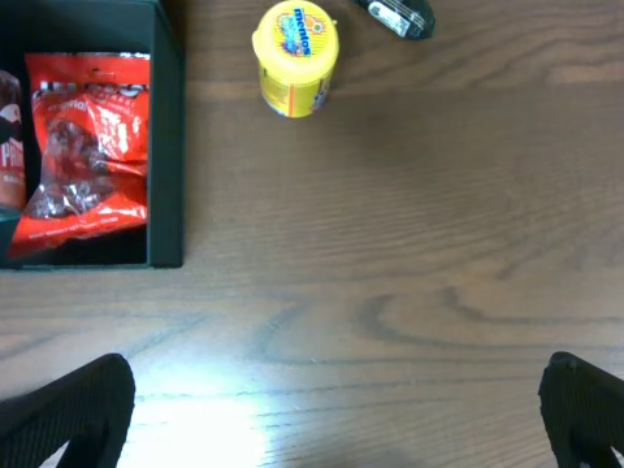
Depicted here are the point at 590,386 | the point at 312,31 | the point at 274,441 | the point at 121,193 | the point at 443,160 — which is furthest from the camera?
the point at 443,160

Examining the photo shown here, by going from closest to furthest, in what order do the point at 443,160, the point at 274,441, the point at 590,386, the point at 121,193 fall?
the point at 590,386, the point at 121,193, the point at 274,441, the point at 443,160

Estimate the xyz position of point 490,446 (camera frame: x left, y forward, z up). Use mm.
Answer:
(-156, 359, -186)

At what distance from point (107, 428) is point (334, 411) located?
29.1cm

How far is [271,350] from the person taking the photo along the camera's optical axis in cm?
35.3

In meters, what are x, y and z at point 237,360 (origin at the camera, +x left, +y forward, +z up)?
(0.061, 0.350, -0.104)

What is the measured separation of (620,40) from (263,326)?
442mm

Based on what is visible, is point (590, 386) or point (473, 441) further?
point (473, 441)

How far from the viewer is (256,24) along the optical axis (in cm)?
37.3

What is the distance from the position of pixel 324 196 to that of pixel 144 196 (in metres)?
0.143

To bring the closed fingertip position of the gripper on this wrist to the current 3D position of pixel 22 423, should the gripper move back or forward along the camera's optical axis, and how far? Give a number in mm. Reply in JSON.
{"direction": "back", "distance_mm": 28}

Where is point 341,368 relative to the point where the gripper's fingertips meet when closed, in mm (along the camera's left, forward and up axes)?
(-20, 261, -79)

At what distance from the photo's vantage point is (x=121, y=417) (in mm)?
94

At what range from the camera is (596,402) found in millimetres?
73

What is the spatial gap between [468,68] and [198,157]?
0.260 meters

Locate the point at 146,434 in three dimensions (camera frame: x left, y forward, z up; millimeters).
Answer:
(131, 341, -159)

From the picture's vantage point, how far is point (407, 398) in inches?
14.06

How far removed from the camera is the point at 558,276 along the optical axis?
1.231 ft

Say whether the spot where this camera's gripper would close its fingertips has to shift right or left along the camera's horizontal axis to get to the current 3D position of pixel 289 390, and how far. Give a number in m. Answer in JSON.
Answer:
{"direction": "left", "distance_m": 0.023}

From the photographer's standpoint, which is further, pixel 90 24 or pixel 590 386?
pixel 90 24

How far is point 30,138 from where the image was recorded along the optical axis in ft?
1.131

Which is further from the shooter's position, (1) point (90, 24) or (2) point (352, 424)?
(2) point (352, 424)

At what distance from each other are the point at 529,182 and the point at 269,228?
0.242 metres

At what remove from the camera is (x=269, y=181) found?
1.193 feet

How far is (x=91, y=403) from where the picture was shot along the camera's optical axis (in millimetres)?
83

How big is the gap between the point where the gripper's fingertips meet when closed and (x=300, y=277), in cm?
26.5

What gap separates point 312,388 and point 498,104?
0.306 metres
